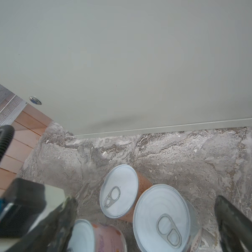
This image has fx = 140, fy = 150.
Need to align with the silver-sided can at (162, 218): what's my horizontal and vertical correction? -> Needs 0.023 m to the right and 0.085 m down to point at the silver-sided can at (162, 218).
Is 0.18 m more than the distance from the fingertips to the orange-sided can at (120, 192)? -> yes
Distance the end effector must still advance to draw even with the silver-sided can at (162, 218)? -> Something like 0.042 m.
